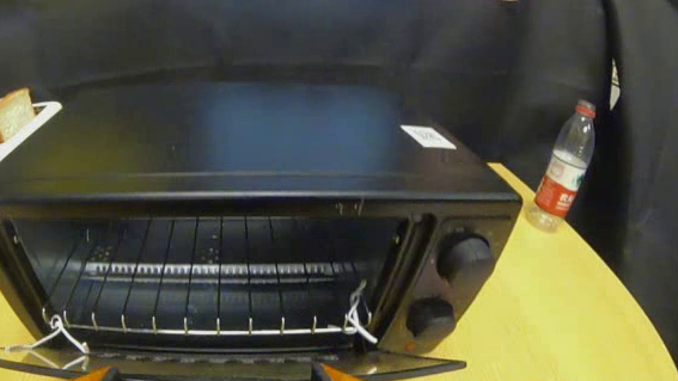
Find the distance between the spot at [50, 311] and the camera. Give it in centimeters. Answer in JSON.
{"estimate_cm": 20.0}
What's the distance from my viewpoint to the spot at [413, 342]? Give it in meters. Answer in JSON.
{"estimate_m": 0.269}
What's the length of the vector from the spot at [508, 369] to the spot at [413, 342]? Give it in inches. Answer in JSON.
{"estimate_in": 5.3}
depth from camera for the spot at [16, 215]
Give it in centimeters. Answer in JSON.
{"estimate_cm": 14.5}
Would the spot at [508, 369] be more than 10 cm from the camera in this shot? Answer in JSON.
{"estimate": true}
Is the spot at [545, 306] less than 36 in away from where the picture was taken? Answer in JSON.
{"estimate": true}
